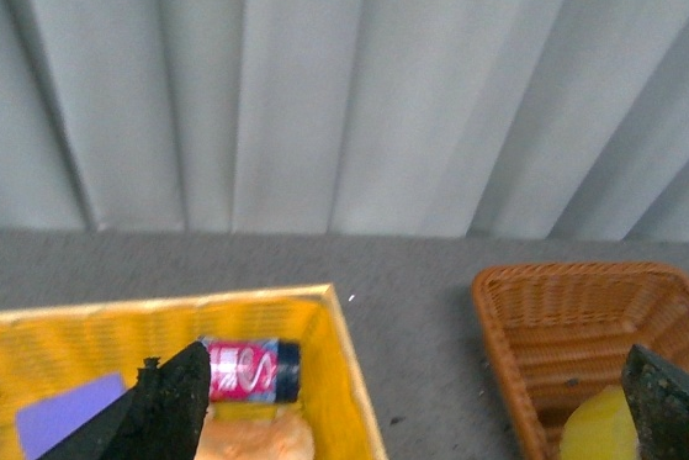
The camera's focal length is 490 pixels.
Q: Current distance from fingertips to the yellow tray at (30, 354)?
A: About 347 millimetres.
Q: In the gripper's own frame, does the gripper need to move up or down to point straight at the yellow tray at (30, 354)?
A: Down.
